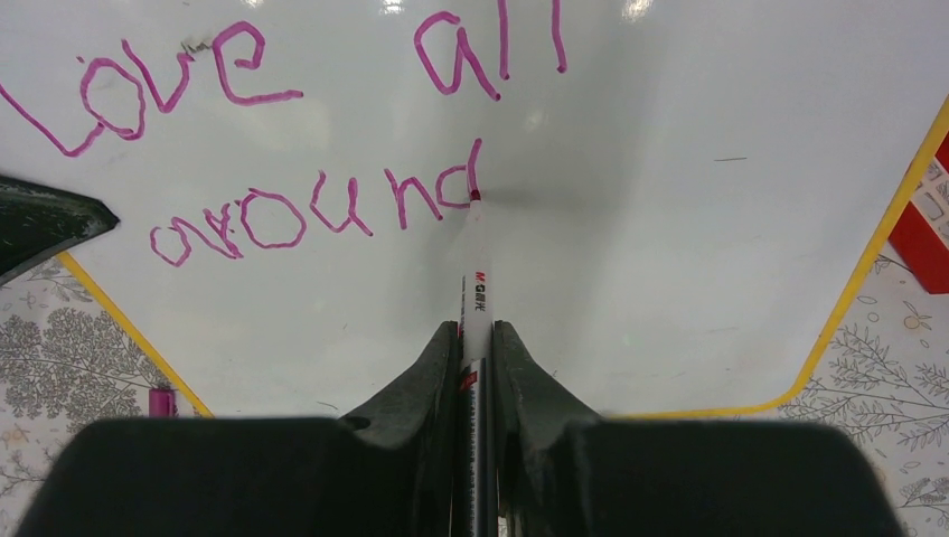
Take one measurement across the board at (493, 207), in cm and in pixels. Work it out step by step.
Physical size ≈ 31.2 cm
Edge pixels: (110, 207), (900, 207)
Size in the image = 900 − 110 = 790 px
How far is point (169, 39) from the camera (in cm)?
14.9
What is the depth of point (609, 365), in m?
0.25
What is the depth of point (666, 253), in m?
0.20
